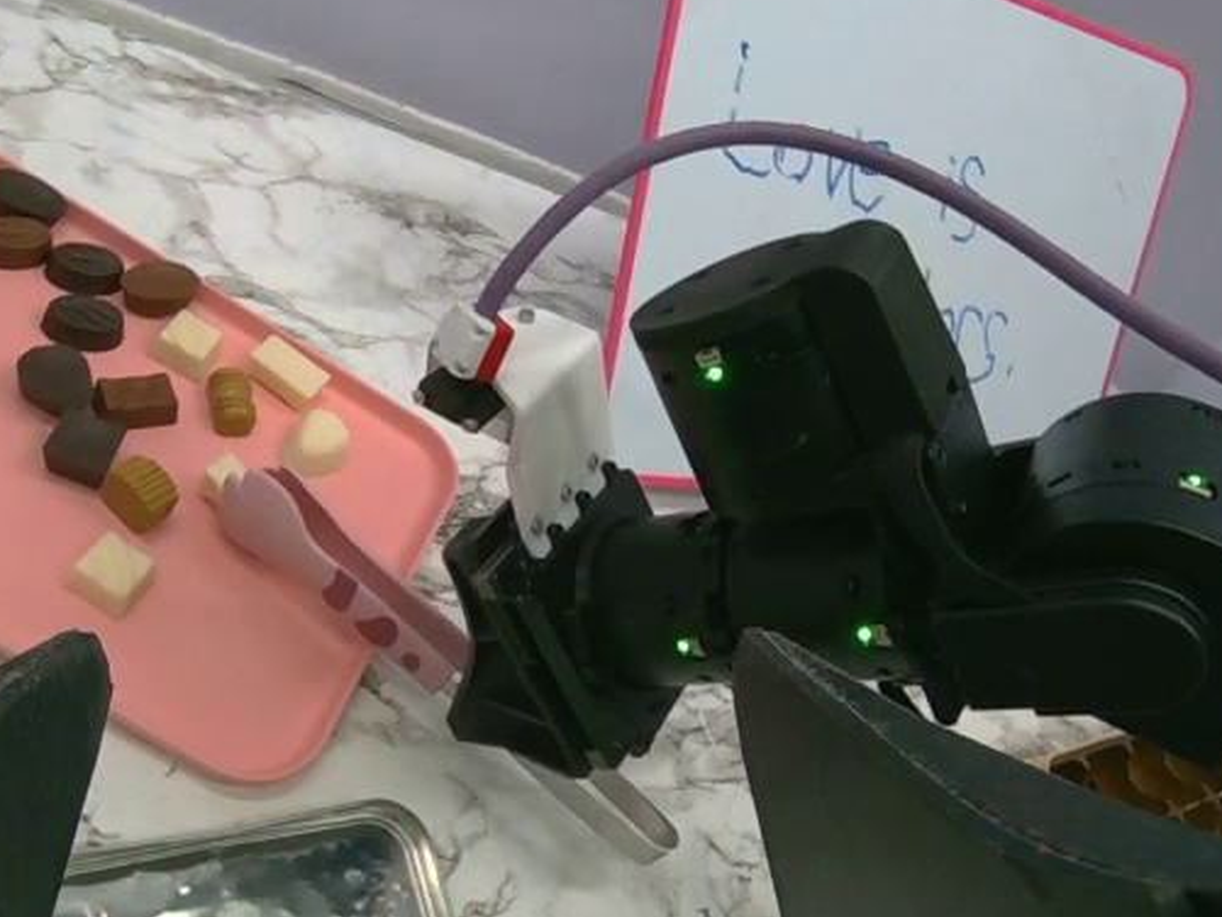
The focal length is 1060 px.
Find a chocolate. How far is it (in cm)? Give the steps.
Location: (81, 323)
Endpoints: (42, 323), (123, 323)
Size in the image = 123 - 42 = 81 px
True size ~ 3.5 cm
Depth = focal length * true size / size in the image = 1060 * 3.5 / 81 = 45.8 cm
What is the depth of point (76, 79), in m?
0.591
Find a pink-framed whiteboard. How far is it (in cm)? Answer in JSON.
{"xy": [842, 32], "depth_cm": 55.0}
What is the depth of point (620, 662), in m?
0.342
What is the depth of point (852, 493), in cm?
27.1
